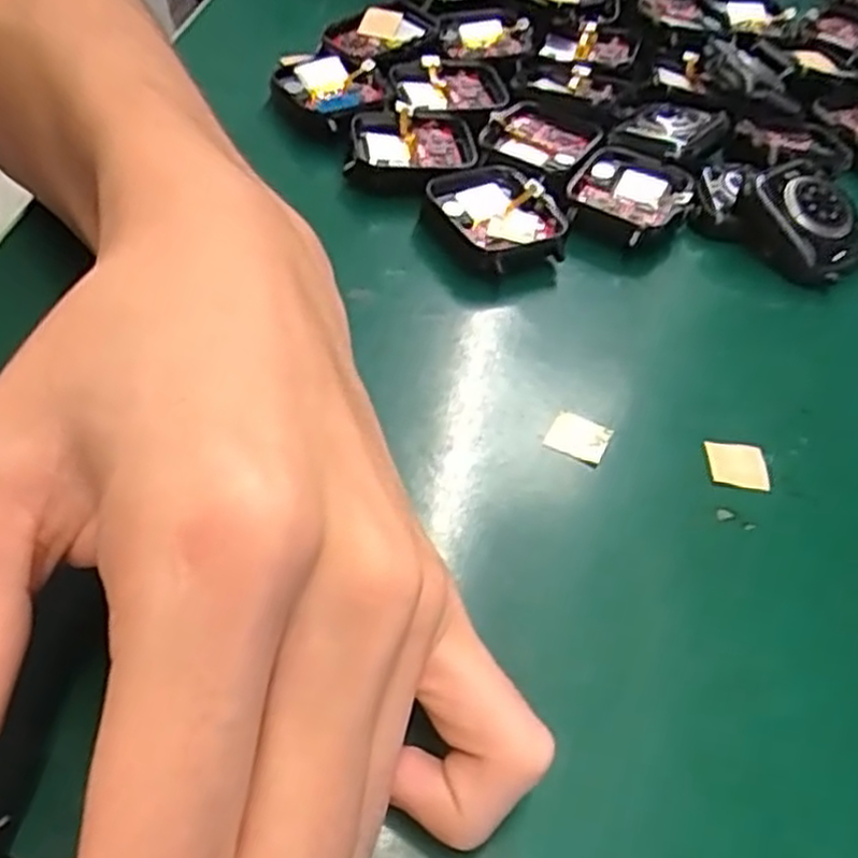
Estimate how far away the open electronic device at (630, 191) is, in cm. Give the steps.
Endpoints: (572, 178), (683, 220)
Actual span: about 4.1 cm
Span in the image = sqrt((683 - 572)^2 + (220 - 178)^2) = 119 px
Focal length: about 810 px
Distance = focal length * actual span / span in the image = 810 * 4.1 / 119 = 27.9 cm
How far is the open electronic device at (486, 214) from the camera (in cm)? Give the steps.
Endpoints: (422, 219), (567, 220)
Actual span: about 4.7 cm
Span in the image = sqrt((567 - 422)^2 + (220 - 219)^2) = 145 px
Distance = focal length * actual span / span in the image = 810 * 4.7 / 145 = 26.3 cm
